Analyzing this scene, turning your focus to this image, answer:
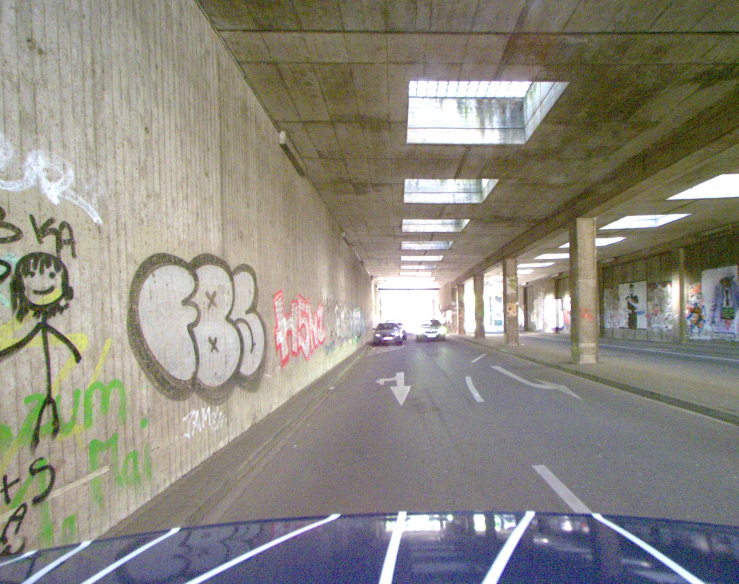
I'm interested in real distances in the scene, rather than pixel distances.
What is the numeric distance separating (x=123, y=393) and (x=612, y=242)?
1989 cm

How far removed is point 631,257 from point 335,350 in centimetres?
1823

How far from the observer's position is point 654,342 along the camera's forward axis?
1850 centimetres

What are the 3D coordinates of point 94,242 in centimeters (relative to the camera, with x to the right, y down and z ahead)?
(-192, -33, 289)

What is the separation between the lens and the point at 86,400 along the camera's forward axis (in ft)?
8.90

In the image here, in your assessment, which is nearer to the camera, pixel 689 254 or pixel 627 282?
pixel 689 254

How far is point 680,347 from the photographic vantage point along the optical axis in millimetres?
15803

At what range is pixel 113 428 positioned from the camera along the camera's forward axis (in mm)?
2908

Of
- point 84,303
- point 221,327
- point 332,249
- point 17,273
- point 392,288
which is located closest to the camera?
point 17,273

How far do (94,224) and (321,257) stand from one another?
8.01 m

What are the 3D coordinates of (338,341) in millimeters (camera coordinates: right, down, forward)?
(-1019, 1750, 13208)

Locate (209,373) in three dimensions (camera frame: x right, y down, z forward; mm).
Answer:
(-1758, 919, 4318)

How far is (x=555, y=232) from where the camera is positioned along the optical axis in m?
11.6

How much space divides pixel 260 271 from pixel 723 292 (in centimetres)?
1818

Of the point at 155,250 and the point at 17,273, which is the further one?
the point at 155,250

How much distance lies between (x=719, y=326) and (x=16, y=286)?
20.7m

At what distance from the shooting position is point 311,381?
29.3 feet

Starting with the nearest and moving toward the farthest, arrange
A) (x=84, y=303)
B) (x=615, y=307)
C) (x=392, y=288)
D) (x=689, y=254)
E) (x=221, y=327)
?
(x=84, y=303) < (x=221, y=327) < (x=689, y=254) < (x=615, y=307) < (x=392, y=288)

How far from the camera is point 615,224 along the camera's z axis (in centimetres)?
1421

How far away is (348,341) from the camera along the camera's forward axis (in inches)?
610

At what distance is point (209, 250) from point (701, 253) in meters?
19.8

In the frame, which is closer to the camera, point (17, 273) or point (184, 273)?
point (17, 273)

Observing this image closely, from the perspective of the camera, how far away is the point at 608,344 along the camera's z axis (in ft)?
64.9
